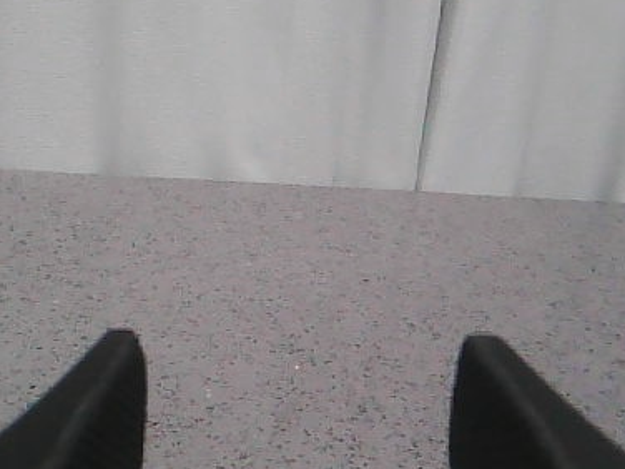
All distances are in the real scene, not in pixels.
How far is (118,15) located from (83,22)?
2.8 cm

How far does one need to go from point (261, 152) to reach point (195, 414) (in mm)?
299

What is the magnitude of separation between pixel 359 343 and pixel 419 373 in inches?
1.47

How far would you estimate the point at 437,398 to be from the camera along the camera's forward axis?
425 millimetres

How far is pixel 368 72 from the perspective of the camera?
0.640 meters

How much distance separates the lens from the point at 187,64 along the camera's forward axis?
2.011 ft

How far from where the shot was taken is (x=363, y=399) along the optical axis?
0.414 m

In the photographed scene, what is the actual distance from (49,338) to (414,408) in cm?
18.6

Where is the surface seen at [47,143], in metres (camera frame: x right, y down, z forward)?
(-0.195, -0.067, 0.598)

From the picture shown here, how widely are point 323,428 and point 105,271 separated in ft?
0.565

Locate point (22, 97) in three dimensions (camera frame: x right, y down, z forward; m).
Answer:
(-0.207, -0.098, 0.578)

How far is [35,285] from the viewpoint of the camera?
0.461 metres

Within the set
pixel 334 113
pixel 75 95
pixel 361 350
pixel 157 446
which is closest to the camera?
pixel 157 446

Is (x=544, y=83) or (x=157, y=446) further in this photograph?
(x=544, y=83)

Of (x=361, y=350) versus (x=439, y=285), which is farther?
(x=439, y=285)

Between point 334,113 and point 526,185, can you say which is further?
point 526,185

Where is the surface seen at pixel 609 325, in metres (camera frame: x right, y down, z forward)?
(0.185, 0.056, 0.523)

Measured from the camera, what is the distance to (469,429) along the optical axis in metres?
0.108

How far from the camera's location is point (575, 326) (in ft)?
1.689

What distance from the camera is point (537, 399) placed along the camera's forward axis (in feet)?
0.316

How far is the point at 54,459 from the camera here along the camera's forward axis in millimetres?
80

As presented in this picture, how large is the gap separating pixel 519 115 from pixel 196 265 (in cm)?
32.1

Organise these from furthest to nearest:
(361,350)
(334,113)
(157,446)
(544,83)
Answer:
1. (544,83)
2. (334,113)
3. (361,350)
4. (157,446)
